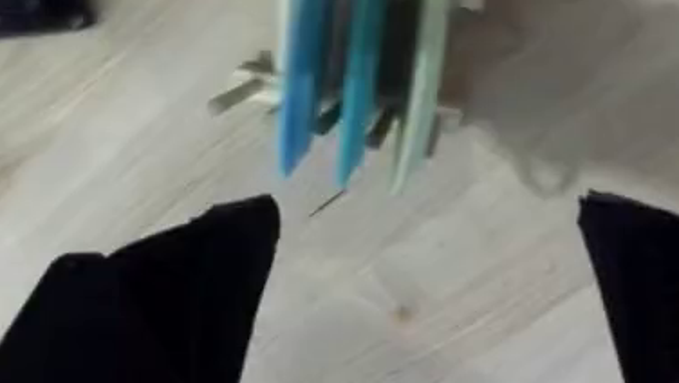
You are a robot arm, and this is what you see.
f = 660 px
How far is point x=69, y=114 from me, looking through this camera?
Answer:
roughly 41.5 centimeters
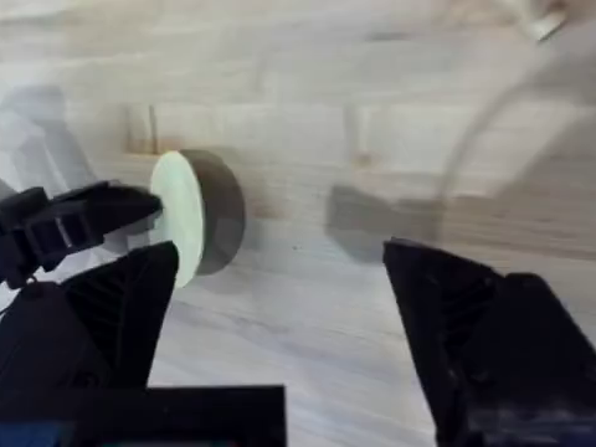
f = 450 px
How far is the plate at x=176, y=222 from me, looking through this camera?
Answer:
roughly 38.6 centimeters
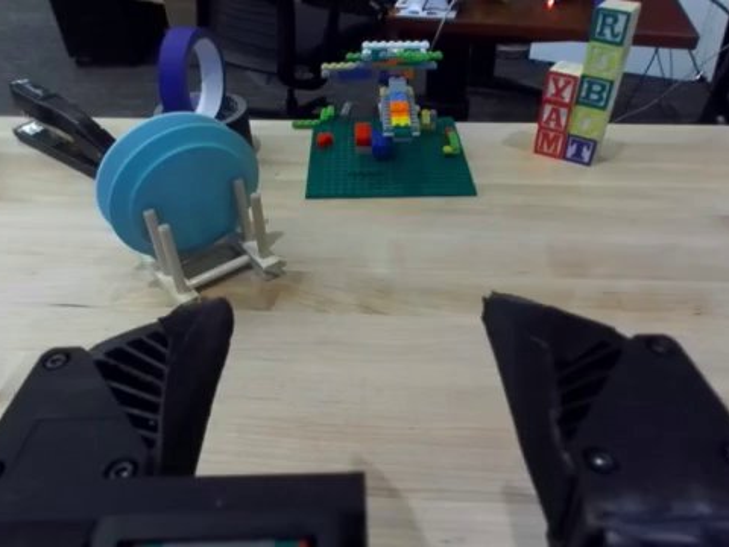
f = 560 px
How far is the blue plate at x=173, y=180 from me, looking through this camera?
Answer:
roughly 37.6 centimeters
